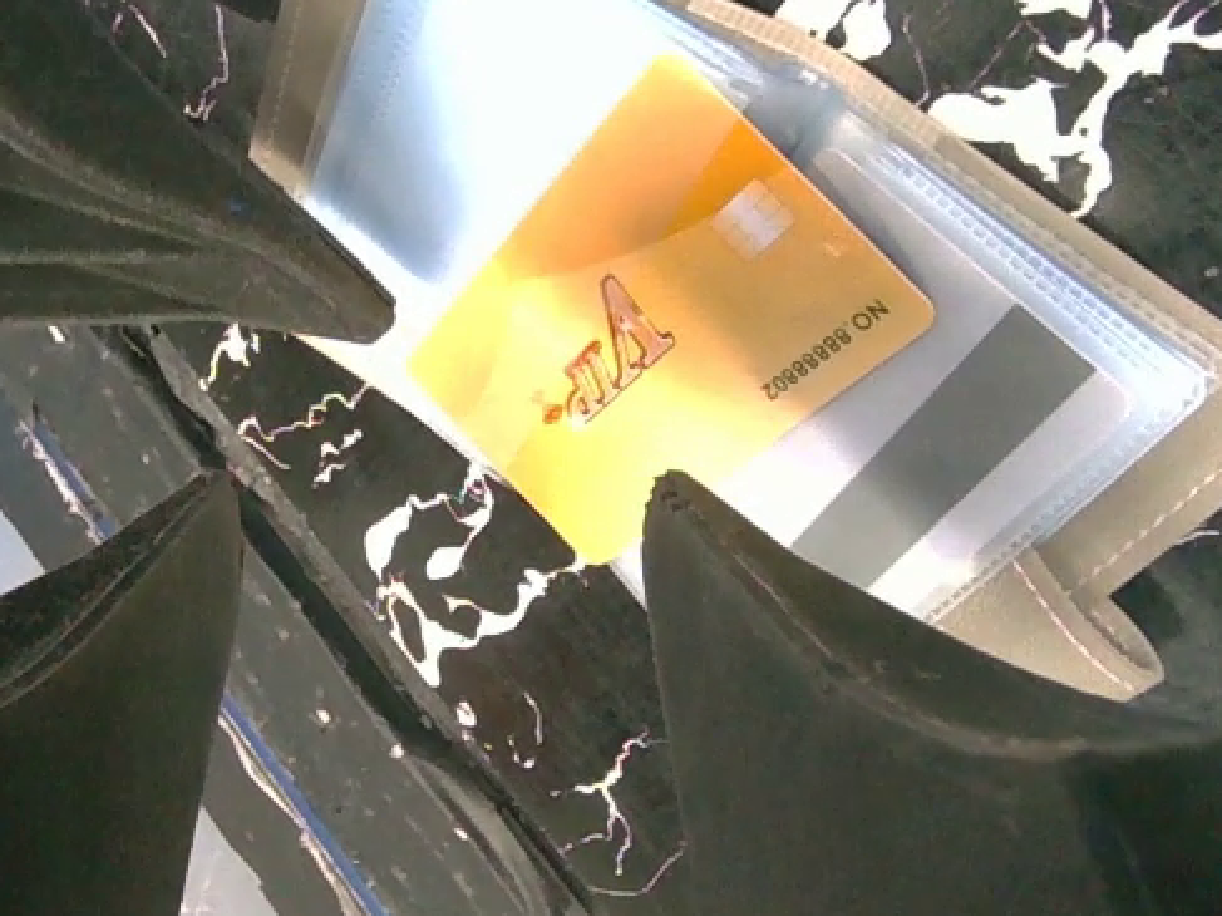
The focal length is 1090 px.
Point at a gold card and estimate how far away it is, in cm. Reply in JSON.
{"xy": [683, 304], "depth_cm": 17.1}
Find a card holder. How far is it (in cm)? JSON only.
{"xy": [1075, 410], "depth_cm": 13.5}
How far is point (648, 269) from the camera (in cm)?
17.3
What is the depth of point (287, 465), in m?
0.28
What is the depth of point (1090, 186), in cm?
14.4
